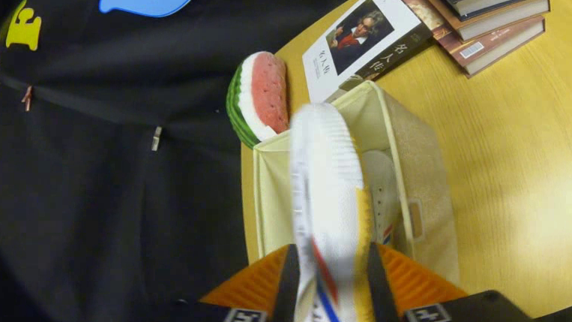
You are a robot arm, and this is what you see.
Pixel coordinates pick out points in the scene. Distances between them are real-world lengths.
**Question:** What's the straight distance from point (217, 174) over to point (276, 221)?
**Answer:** 87.5 cm

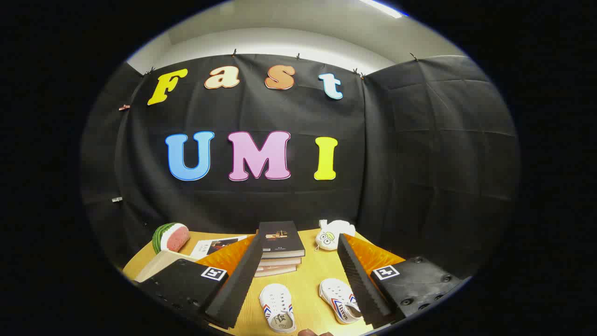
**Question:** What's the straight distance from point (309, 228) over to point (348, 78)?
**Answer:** 145.3 cm

